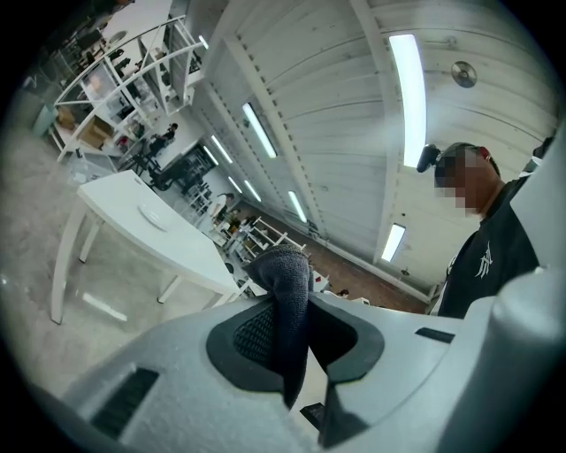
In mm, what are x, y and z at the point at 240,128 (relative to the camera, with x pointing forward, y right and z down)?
(3528, -1481, -3054)

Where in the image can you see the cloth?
[287,287]

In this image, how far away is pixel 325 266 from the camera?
4359 mm

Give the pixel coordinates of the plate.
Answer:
(152, 215)

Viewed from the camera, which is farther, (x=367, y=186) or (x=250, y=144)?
(x=250, y=144)

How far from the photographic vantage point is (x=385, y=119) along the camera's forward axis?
1.128 meters

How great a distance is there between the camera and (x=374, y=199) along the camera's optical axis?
228.5cm

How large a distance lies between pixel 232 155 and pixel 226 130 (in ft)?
3.776

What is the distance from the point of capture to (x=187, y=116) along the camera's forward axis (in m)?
4.004

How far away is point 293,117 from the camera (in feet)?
6.897

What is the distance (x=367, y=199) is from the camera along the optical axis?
7.962ft

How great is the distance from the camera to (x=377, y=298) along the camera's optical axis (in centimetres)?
313.3

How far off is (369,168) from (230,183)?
5.777 metres

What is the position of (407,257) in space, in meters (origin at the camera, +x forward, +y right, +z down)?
(2.511, 2.841, 0.757)

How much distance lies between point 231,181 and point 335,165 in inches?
201.38

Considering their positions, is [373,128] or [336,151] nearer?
[373,128]

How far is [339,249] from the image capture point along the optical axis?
4.246 meters

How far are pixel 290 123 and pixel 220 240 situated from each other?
402.0cm

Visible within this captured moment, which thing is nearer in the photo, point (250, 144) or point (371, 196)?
point (371, 196)
